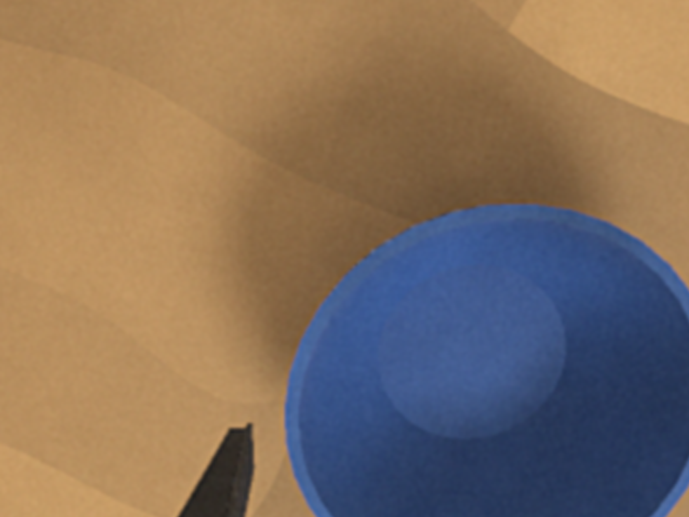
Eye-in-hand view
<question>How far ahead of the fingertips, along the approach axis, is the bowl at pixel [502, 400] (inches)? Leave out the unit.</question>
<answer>2</answer>
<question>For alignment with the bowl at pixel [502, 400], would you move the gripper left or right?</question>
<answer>right</answer>
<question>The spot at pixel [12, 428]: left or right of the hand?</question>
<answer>left</answer>
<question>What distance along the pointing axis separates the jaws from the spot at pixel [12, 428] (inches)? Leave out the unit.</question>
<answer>2</answer>
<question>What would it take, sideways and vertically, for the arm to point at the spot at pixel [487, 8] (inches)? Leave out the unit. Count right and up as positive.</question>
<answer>[+0, +3]</answer>
